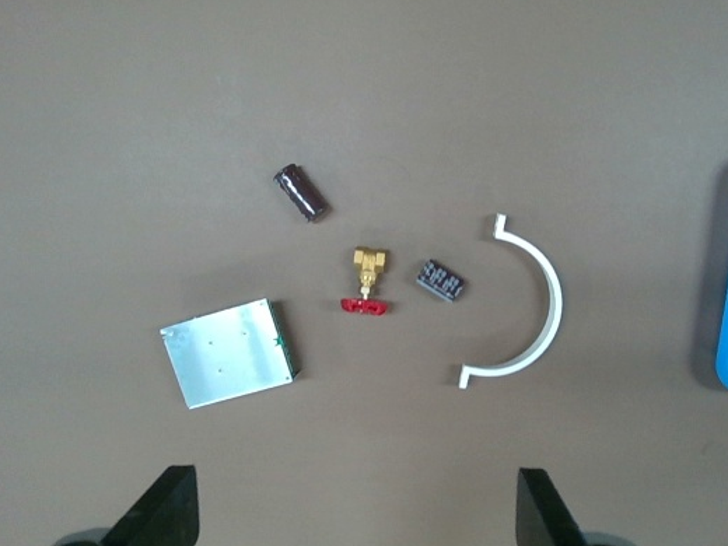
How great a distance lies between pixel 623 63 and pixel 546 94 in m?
0.086

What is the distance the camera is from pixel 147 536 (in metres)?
0.121

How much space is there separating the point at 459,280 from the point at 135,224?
15.00 inches

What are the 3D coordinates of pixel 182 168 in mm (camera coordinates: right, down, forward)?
(-206, -119, 633)

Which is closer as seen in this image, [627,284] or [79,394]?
[627,284]

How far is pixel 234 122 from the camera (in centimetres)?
62.0

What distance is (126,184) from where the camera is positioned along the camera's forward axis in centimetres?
64.2

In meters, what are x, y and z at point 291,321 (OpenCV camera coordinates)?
(-0.084, 0.057, 0.640)

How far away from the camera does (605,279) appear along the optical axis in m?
0.595

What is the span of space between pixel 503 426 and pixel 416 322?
16.1 centimetres

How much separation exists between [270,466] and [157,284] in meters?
0.259

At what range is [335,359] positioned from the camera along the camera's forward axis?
2.098 feet

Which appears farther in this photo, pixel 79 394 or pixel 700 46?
pixel 79 394

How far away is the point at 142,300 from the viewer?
2.153 feet

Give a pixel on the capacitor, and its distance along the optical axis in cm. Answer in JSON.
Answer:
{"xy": [303, 192], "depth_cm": 59.8}

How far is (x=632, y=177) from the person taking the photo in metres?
0.580

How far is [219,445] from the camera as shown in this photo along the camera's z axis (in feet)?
2.191

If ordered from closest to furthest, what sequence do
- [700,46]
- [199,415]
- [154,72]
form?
[700,46], [154,72], [199,415]
